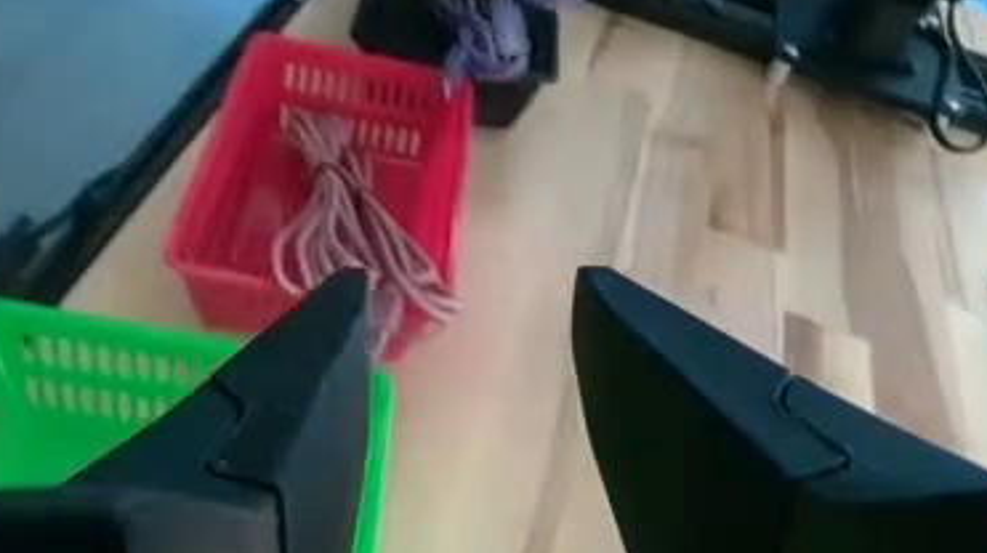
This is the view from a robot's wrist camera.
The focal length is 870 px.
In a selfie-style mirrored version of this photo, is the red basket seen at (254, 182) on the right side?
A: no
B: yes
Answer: B: yes
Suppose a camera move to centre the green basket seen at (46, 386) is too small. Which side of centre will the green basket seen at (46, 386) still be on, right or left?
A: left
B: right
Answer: A: left
